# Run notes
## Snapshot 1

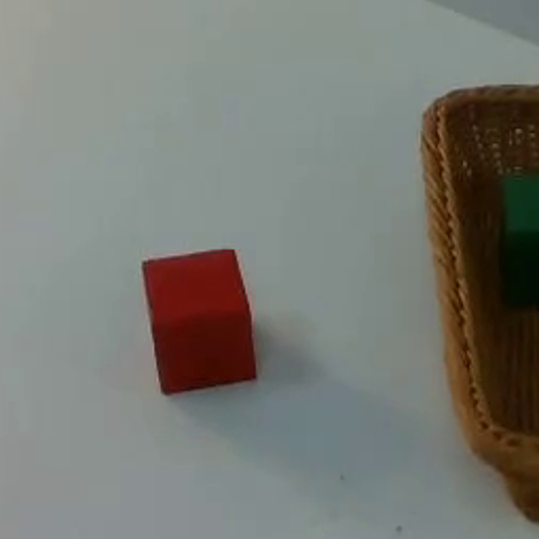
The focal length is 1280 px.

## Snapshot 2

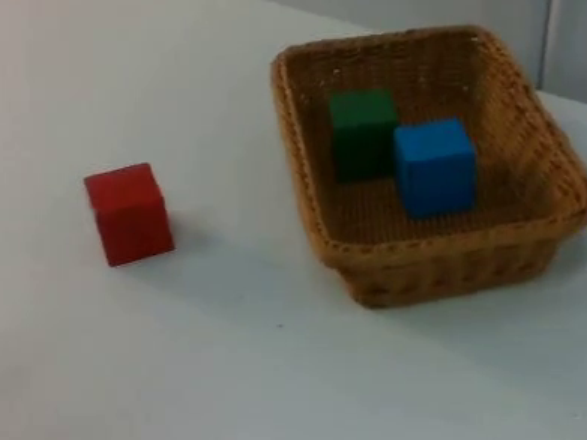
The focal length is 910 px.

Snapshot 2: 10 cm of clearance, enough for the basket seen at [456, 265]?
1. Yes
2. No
2.
